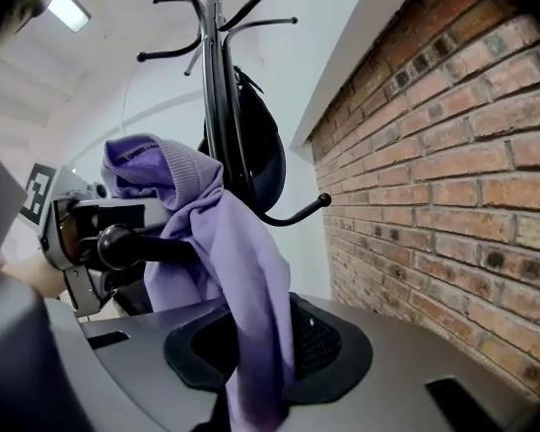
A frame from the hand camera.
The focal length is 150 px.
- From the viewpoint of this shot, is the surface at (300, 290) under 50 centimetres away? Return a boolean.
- False
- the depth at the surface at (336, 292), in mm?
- Around 858 millimetres
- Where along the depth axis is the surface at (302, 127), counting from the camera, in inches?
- Around 26.6 inches
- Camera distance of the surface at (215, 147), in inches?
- Around 6.5 inches
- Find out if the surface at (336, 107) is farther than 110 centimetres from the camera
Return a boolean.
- False
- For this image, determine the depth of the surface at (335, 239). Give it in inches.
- Around 31.3 inches
